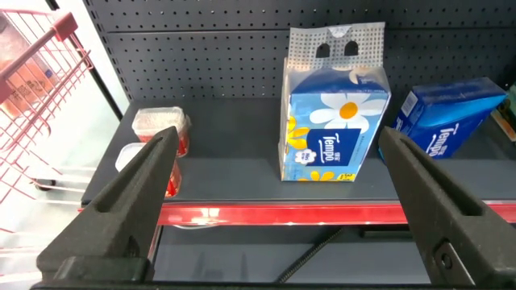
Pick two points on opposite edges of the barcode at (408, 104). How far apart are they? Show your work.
Actual size ~ 3.4 cm
Opposite edges: (404, 113), (414, 95)
Size in the image = sqrt((414 - 404)**2 + (113 - 95)**2) = 21 px
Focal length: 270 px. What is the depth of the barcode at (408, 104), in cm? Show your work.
Depth = focal length * actual size / size in the image = 270 * 3.4 / 21 = 43.7 cm
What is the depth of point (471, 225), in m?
0.075
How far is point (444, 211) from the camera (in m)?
0.082
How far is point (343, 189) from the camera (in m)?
0.483
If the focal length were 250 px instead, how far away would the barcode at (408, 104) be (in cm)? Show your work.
Depth = focal length * actual size / size in the image = 250 * 3.4 / 21 = 40.5 cm
